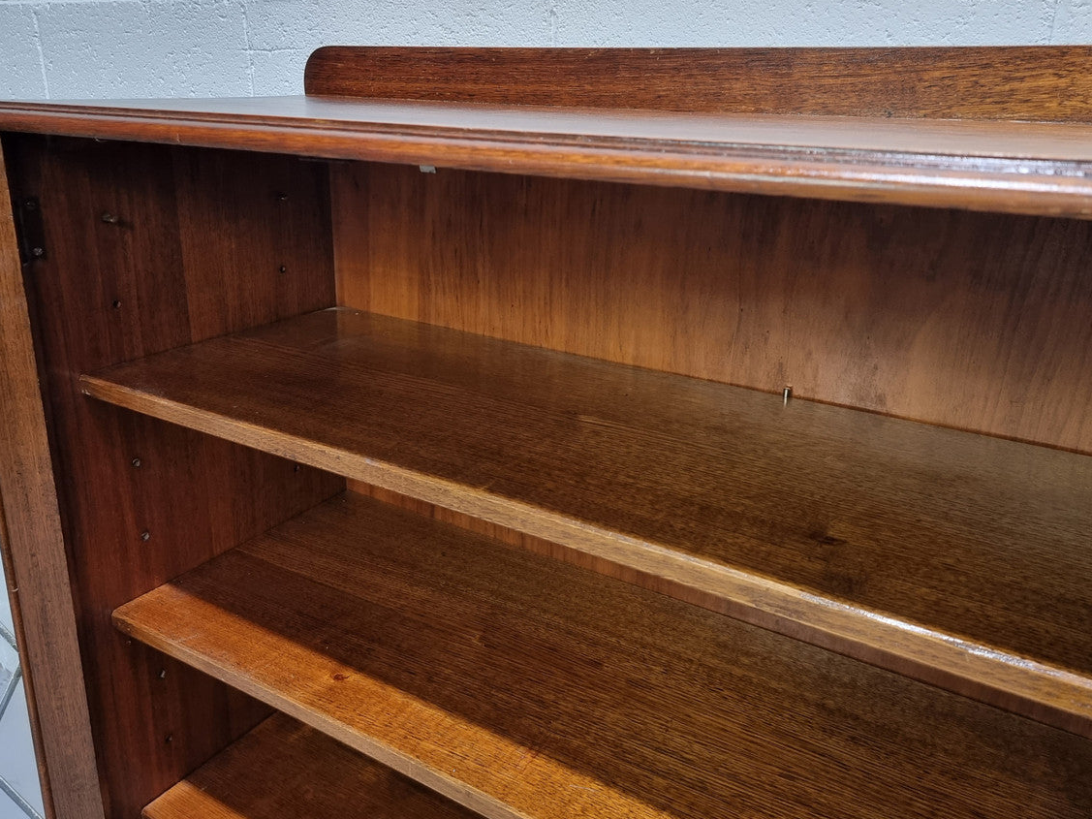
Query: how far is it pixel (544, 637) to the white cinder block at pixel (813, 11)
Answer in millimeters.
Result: 467 millimeters
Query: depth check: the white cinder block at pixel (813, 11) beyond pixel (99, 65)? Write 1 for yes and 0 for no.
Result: 0
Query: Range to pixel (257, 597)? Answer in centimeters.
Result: 77 centimeters
